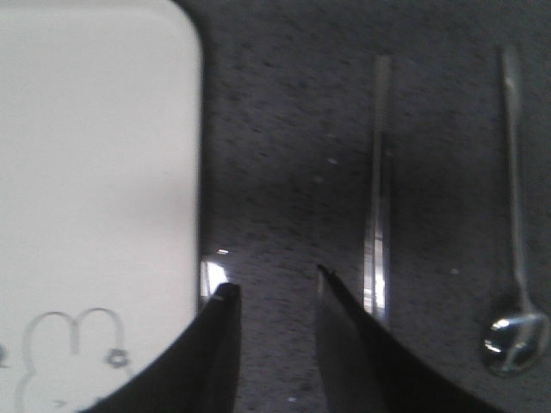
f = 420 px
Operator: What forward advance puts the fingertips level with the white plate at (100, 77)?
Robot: About 12.0 cm.
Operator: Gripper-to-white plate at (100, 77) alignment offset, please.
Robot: Move 8.9 cm to the left and 5.2 cm up to align with the white plate at (100, 77).
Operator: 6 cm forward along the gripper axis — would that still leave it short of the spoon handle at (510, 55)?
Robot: Yes
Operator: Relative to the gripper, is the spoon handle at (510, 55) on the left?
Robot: No
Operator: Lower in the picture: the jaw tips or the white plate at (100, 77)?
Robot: In the picture, the jaw tips appear lower than the white plate at (100, 77).
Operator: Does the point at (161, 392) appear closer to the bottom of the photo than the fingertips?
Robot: Yes.
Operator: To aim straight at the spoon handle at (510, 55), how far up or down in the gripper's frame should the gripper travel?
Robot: Estimate: 6.1 cm up.
